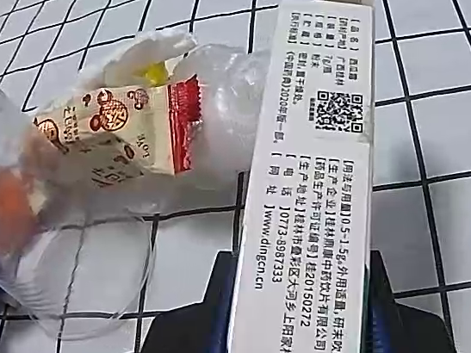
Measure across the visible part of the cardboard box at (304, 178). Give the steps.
Actual size ≈ 2.5 cm
Edge pixels: (249, 174), (370, 184)
Size in the image = √((370 - 249)² + (184 - 174)²) = 121 px
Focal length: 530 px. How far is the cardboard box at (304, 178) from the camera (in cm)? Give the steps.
Depth = focal length · actual size / size in the image = 530 · 2.5 / 121 = 11.0 cm
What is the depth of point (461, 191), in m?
0.203
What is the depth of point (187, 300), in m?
0.199
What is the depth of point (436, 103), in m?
0.235
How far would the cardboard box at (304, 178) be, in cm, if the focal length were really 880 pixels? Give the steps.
Depth = focal length · actual size / size in the image = 880 · 2.5 / 121 = 18.2 cm
